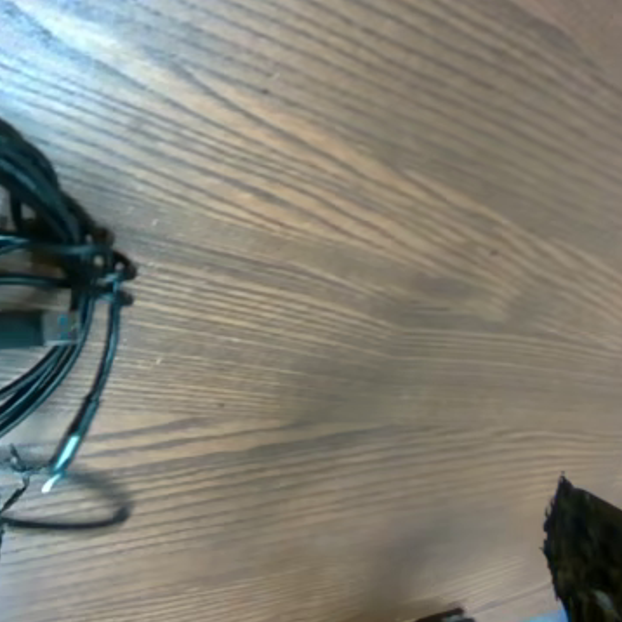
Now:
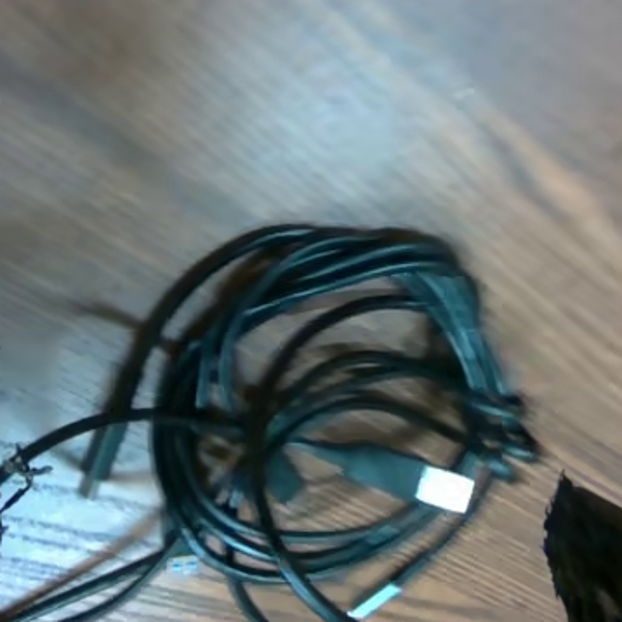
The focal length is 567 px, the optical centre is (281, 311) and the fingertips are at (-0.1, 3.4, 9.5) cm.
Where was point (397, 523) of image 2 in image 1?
[40, 373]
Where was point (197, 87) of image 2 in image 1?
out of view
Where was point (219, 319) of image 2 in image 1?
out of view
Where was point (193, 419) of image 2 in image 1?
out of view
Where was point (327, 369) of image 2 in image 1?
out of view
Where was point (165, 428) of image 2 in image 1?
out of view
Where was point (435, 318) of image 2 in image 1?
[7, 187]
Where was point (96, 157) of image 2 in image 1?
out of view
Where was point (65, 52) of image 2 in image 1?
out of view
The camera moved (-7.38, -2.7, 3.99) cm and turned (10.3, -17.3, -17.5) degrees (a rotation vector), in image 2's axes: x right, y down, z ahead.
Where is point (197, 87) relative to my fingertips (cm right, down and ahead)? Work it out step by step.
In image 1: out of view, so can't triangulate
Depth by eye ≈ 16.6 cm
Right of the camera = (x − centre x) × depth / focal length = (197 − 281) × 16.6 / 567 = -2.5 cm
Down from the camera = (y − centre y) × depth / focal length = (87 − 311) × 16.6 / 567 = -6.6 cm
Offset = (right, down, depth) − fingertips = (-2.5, -6.6, 16.6) − (-0.1, 3.4, 9.5) = (-2.4, -10.0, 7.1) cm
Would the fingertips close on that exact spot? no
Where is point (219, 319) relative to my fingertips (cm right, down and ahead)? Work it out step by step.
In image 1: out of view, so can't triangulate
Depth by eye ≈ 18.3 cm
Right of the camera = (x − centre x) × depth / focal length = (219 − 281) × 18.3 / 567 = -2.0 cm
Down from the camera = (y − centre y) × depth / focal length = (319 − 311) × 18.3 / 567 = 0.3 cm
Offset = (right, down, depth) − fingertips = (-2.0, 0.3, 18.3) − (-0.1, 3.4, 9.5) = (-1.9, -3.1, 8.8) cm
Would the fingertips close on that exact spot? no
